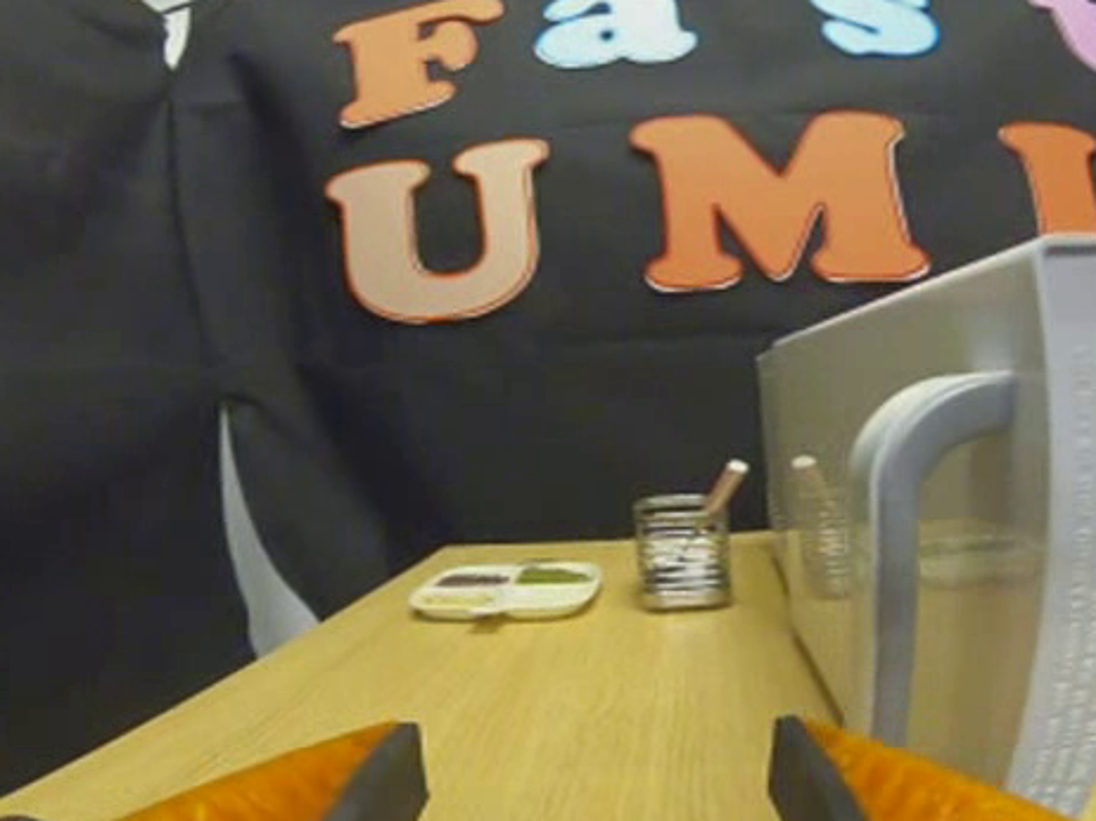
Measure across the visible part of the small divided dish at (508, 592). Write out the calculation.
Actual span ≈ 17.1 cm
Edges: (411, 594), (601, 589)
Span in the image = √((601 − 411)² + (594 − 589)²) = 190 px
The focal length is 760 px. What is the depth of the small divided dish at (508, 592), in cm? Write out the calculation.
Depth = focal length × actual span ÷ span in the image = 760 × 17.1 ÷ 190 = 68.4 cm
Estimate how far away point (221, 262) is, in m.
1.087
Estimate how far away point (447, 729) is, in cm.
38.9
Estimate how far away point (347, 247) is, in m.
1.049
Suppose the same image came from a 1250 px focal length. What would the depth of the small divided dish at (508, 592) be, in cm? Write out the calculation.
Depth = focal length × actual span ÷ span in the image = 1250 × 17.1 ÷ 190 = 112.5 cm
